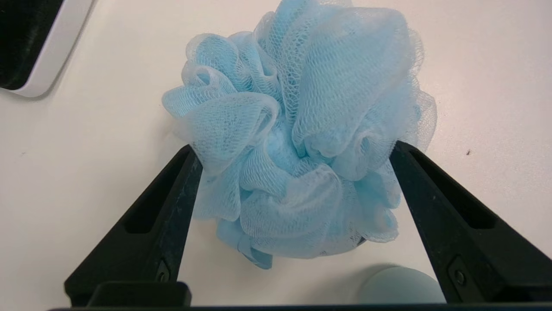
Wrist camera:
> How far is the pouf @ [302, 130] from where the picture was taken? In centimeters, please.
11.1
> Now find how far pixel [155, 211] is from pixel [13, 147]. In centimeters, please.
25.0
